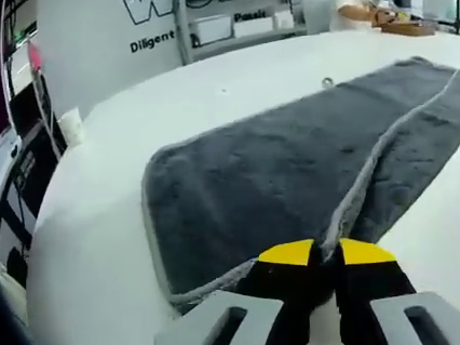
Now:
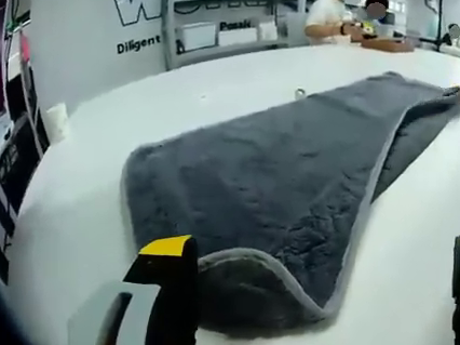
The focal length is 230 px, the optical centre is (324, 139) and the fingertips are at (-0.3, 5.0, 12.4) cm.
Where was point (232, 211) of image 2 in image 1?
[268, 216]
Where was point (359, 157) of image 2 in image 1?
[397, 148]
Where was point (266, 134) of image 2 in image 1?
[296, 128]
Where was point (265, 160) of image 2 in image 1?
[299, 158]
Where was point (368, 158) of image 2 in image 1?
[408, 149]
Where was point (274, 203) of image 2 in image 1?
[314, 205]
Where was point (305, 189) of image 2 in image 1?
[345, 187]
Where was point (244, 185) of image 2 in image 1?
[278, 186]
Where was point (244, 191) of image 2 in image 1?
[279, 194]
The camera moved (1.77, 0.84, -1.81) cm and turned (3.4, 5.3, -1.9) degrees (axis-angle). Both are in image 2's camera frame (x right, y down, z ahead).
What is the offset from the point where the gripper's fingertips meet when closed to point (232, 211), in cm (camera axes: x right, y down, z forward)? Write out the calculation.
In image 1: (268, 216)
Lens distortion: too large to triangulate
Depth ≈ 18.7 cm
Right of the camera ≈ -8.2 cm
Down from the camera ≈ 6.4 cm
Offset = (right, down, depth) - fingertips = (-8.2, 6.4, 18.7) - (-0.3, 5.0, 12.4) = (-7.9, 1.4, 6.3) cm
Between the fingers? no
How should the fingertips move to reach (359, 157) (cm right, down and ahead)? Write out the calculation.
In image 1: (397, 148)
Lens distortion: too large to triangulate
Depth ≈ 27.1 cm
Right of the camera = (x - centre x) * depth / focal length = (359 - 324) * 27.1 / 230 = 4.1 cm
Down from the camera = (y - centre y) * depth / focal length = (157 - 139) * 27.1 / 230 = 2.1 cm
Offset = (right, down, depth) - fingertips = (4.1, 2.1, 27.1) - (-0.3, 5.0, 12.4) = (4.4, -2.9, 14.7) cm
Between the fingers? no
